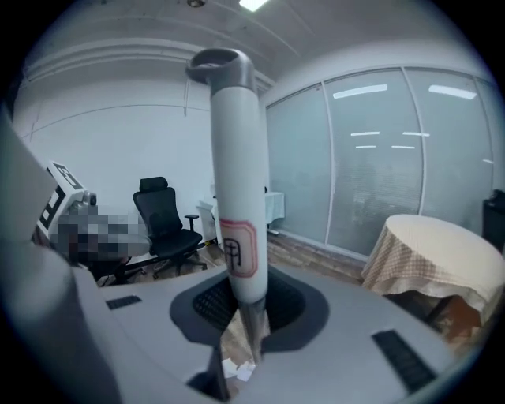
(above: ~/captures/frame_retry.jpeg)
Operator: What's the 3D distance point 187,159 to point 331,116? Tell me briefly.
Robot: It's about 199.6 cm.
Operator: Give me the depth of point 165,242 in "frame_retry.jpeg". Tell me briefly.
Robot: Around 108.6 cm.
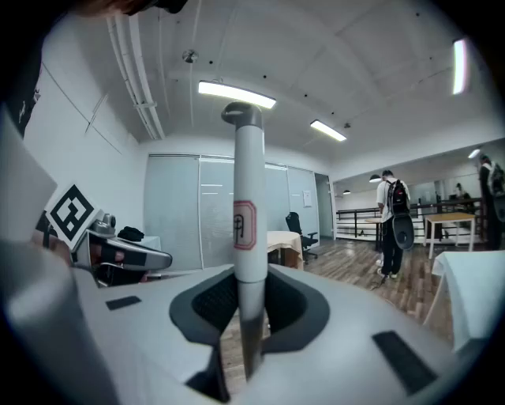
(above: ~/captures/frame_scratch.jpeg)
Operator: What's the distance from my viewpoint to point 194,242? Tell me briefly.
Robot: I'd say 208.6 cm.
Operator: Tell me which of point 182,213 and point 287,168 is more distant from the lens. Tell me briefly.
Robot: Point 287,168 is the farther one.
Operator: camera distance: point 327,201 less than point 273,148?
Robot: No.
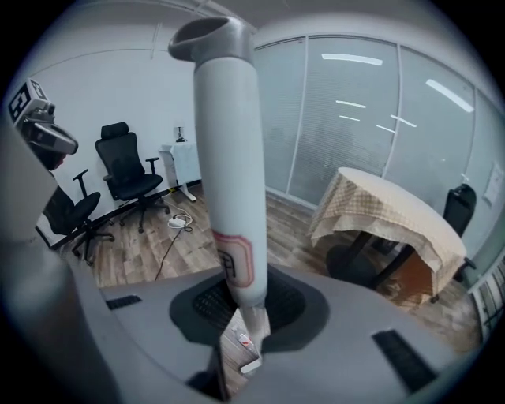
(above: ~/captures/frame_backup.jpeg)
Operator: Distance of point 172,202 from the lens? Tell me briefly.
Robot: The camera is 150.5 cm from point 172,202.
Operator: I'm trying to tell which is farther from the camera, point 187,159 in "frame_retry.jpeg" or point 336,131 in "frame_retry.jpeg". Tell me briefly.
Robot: It's point 187,159 in "frame_retry.jpeg".
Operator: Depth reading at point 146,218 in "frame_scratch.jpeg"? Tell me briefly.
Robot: I'd say 176.2 cm.
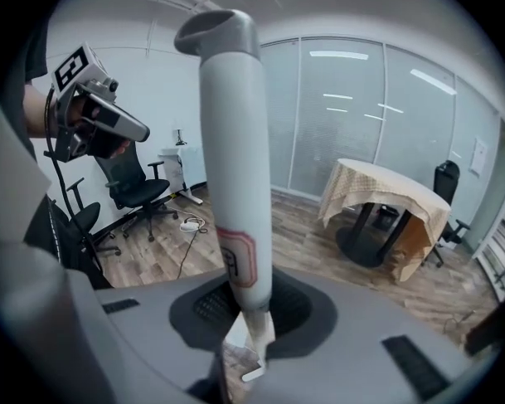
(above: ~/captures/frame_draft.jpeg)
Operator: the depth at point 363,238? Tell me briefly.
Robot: The depth is 105.6 cm.
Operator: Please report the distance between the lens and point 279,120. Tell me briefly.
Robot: I'd say 160.4 cm.
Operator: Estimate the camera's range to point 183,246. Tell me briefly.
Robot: About 102.0 cm.
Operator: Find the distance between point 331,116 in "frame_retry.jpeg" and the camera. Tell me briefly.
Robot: I'd say 114.9 cm.
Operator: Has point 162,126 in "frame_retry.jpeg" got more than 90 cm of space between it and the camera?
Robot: Yes.
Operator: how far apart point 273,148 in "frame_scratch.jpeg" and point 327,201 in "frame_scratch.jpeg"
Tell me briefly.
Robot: It's about 275.9 cm.
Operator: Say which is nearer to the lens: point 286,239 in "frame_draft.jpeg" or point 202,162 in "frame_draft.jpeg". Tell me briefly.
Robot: Should be point 286,239 in "frame_draft.jpeg".
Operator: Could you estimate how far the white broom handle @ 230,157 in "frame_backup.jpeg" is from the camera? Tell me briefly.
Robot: It's 4.1 cm away.
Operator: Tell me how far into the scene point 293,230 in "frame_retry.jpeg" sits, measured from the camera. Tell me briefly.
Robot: About 197.1 cm.
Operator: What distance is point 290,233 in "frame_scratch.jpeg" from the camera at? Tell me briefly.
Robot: Estimated at 196.2 cm.
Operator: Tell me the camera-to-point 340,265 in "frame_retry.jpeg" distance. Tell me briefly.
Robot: Point 340,265 in "frame_retry.jpeg" sits about 116.6 cm away.
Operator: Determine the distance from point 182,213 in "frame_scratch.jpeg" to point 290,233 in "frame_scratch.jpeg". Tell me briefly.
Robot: I get 201.3 cm.
